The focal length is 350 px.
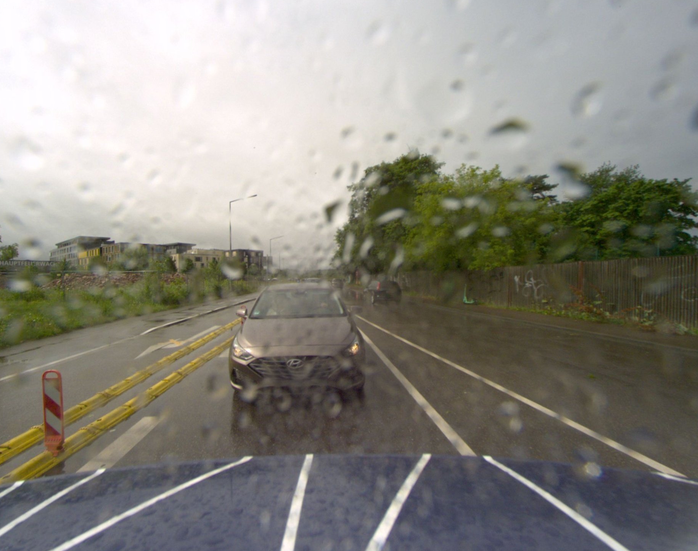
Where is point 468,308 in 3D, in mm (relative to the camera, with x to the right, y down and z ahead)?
(6020, 1726, 18924)

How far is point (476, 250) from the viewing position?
20.3 metres

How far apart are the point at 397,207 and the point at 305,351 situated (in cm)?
2450

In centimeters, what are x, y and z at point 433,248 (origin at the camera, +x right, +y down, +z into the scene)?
(441, -148, 1966)

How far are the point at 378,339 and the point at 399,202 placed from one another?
1944 centimetres

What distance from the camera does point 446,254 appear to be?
2250cm

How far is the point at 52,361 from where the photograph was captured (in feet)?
22.1

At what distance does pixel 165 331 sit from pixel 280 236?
159 ft

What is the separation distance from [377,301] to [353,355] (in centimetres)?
1662

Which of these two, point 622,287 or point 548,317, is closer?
point 622,287

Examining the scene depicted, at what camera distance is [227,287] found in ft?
96.7

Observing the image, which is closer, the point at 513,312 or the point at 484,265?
the point at 513,312

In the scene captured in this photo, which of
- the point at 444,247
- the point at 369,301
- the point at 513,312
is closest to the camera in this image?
the point at 513,312

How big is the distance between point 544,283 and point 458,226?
20.7 feet

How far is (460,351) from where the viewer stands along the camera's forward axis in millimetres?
8220

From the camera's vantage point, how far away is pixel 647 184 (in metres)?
54.3

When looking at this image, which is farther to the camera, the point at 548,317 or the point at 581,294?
the point at 548,317

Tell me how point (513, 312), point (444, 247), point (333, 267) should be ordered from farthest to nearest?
point (333, 267)
point (444, 247)
point (513, 312)

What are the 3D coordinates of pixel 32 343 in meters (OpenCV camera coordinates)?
(-8.19, 1.76, 8.03)

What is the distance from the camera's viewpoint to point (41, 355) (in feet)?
23.4

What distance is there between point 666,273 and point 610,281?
1.69 metres

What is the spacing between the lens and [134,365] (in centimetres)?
650

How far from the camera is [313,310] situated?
6.05 metres
